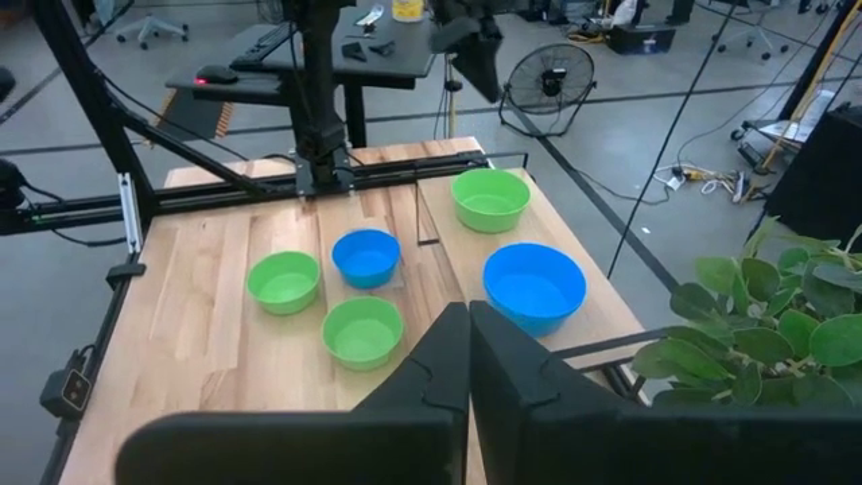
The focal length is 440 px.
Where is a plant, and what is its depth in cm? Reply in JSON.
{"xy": [764, 348], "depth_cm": 23.0}
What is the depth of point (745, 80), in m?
3.743
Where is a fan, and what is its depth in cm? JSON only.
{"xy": [548, 85], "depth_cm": 283.3}
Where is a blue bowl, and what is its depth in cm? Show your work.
Position in the image: (534, 280)
Endpoints: (495, 252), (570, 313)
Span in pixels = sqrt((570 - 495)^2 + (313 - 252)^2) = 97 px
True span ≈ 11.7 cm
Depth = focal length * true span / span in pixels = 440 * 11.7 / 97 = 53.1 cm
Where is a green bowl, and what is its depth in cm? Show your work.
Position in the image: (489, 190)
Endpoints: (455, 200), (528, 200)
Span in pixels = 528 - 455 = 73 px
True span ≈ 11.1 cm
Depth = focal length * true span / span in pixels = 440 * 11.1 / 73 = 66.9 cm
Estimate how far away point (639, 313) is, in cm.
181.0
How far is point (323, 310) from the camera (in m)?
0.721
